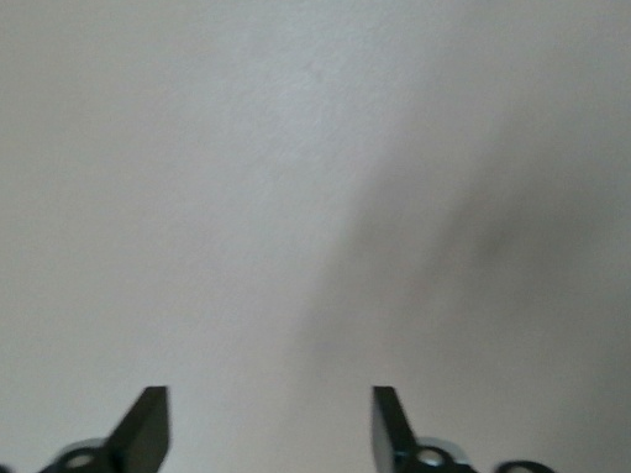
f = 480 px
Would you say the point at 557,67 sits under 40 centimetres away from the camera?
yes

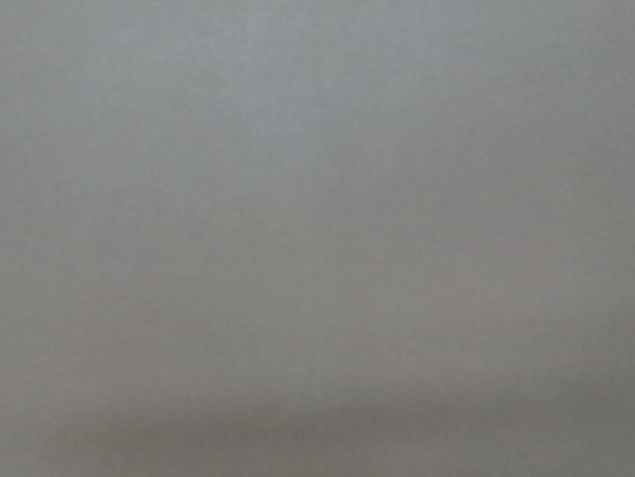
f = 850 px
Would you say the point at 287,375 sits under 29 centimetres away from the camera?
no

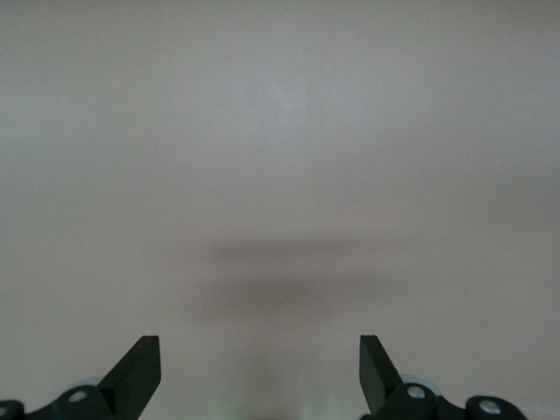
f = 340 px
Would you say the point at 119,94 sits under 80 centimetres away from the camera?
yes

